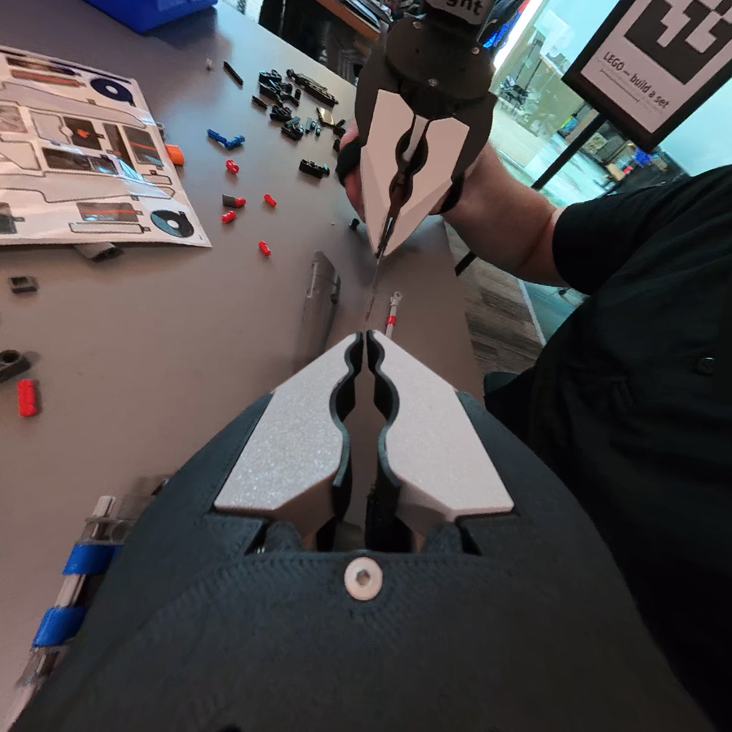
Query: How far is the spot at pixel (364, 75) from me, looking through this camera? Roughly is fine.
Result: 19 centimeters from the camera.
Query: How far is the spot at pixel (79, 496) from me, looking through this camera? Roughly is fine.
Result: 12 centimeters from the camera.
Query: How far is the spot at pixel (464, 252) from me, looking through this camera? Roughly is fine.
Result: 207 centimeters from the camera.
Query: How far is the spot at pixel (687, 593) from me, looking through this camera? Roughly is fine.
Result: 21 centimeters from the camera.
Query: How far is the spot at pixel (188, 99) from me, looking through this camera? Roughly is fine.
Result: 27 centimeters from the camera.
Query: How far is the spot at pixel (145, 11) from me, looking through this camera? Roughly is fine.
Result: 27 centimeters from the camera.
